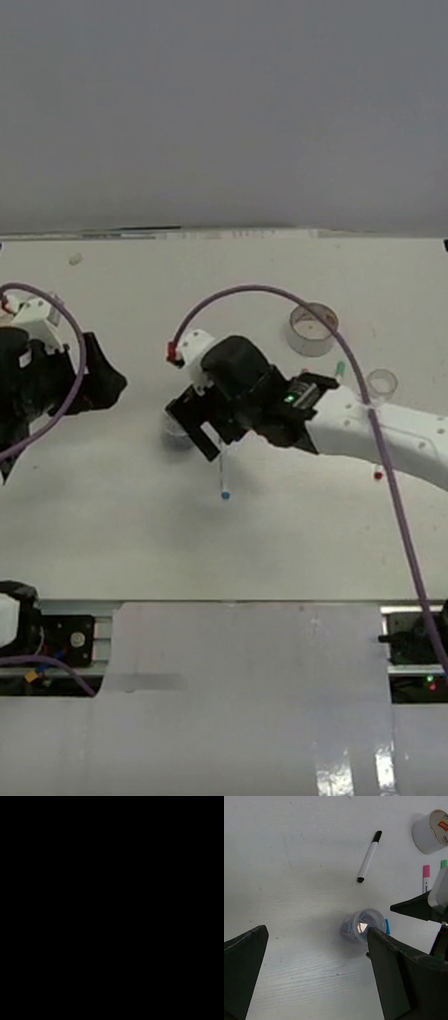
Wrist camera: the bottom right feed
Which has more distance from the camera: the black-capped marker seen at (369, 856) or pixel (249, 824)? The black-capped marker seen at (369, 856), I'd say.
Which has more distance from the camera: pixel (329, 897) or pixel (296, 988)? Pixel (329, 897), I'd say.
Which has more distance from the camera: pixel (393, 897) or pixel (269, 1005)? Pixel (393, 897), I'd say.
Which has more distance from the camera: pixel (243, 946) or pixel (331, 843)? Pixel (331, 843), I'd say.
